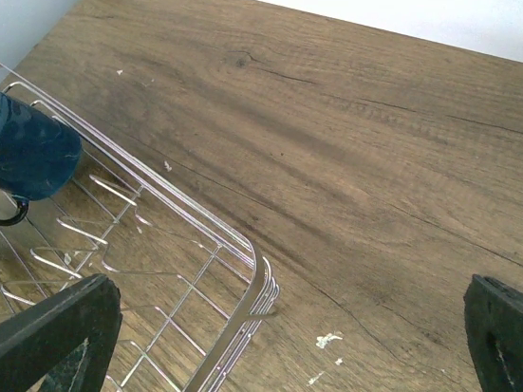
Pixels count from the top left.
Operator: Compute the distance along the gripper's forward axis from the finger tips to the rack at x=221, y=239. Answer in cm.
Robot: 20.0 cm
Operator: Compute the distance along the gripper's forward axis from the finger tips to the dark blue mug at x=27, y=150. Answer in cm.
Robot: 24.3 cm
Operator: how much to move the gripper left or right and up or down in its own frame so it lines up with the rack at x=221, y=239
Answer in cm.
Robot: left: 6.2 cm, then down: 13.1 cm
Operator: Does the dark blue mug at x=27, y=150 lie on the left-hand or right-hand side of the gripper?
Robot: left
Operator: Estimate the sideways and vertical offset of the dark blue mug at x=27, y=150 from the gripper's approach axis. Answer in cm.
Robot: left: 24.9 cm, then down: 6.3 cm
